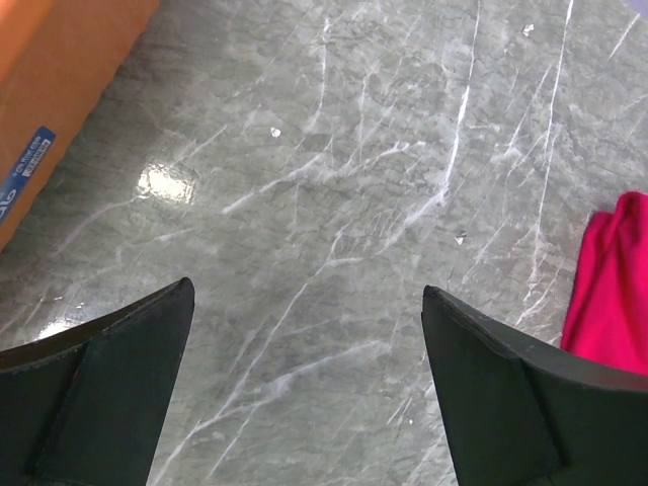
Would moving the gripper 130 mm in its pointing direction leave it still before the cloth at (605, 324)?
Answer: no
